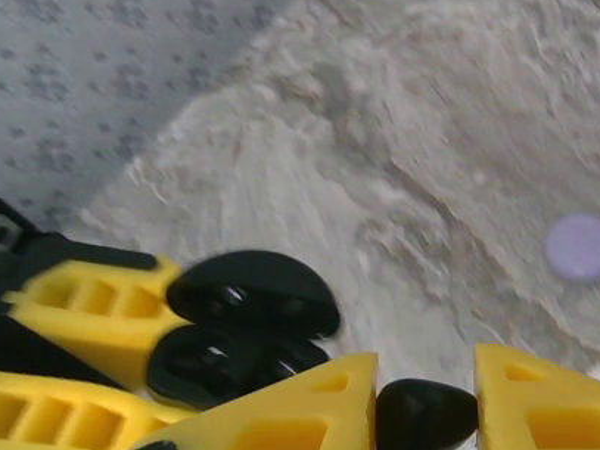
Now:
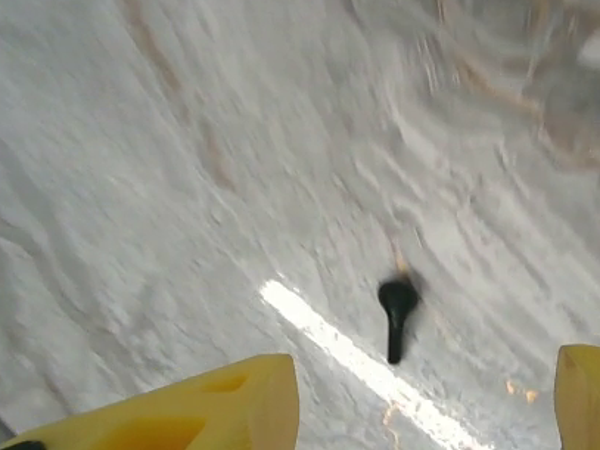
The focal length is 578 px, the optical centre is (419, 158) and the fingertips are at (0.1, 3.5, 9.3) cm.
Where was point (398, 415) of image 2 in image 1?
out of view
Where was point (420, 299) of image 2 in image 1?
out of view
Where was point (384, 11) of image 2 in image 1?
[477, 330]
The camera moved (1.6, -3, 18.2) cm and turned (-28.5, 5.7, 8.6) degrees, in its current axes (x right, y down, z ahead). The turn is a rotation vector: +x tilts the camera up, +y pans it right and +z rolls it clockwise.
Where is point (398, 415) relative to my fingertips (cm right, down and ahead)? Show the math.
Match in image 1: out of view, so can't triangulate
Depth by eye ≈ 22.3 cm
Right of the camera = (x - centre x) × depth / focal length = (398 - 419) × 22.3 / 578 = -0.8 cm
Down from the camera = (y - centre y) × depth / focal length = (415 - 158) × 22.3 / 578 = 9.9 cm
Offset = (right, down, depth) - fingertips = (-0.8, 9.9, 22.3) - (0.1, 3.5, 9.3) = (-0.9, 6.4, 13.0) cm
Between the fingers? no
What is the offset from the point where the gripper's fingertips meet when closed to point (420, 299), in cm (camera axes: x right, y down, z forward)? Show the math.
Match in image 1: out of view, so can't triangulate
Depth by eye ≈ 22.2 cm
Right of the camera = (x - centre x) × depth / focal length = (420 - 419) × 22.2 / 578 = 0.0 cm
Down from the camera = (y - centre y) × depth / focal length = (299 - 158) × 22.2 / 578 = 5.4 cm
Offset = (right, down, depth) - fingertips = (0.0, 5.4, 22.2) - (0.1, 3.5, 9.3) = (-0.1, 1.9, 12.9) cm
Between the fingers? no
